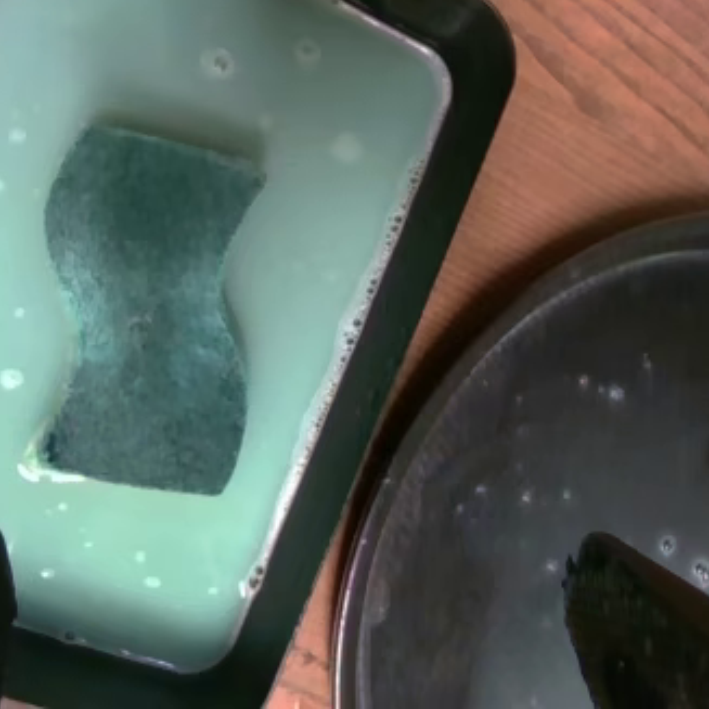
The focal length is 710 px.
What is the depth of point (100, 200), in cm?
22.2
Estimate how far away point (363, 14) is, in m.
0.27
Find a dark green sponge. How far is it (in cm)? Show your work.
Location: (152, 196)
Opposite edges: (132, 484), (157, 140)
Span in pixels = sqrt((157 - 132)**2 + (484 - 140)**2) = 345 px
Actual span ~ 11.1 cm
Distance = focal length * actual span / span in pixels = 710 * 11.1 / 345 = 22.8 cm
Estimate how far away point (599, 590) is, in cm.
8.7
